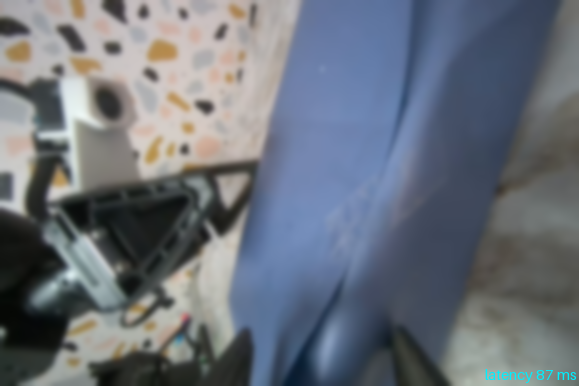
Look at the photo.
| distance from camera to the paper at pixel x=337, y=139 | 4 inches. |
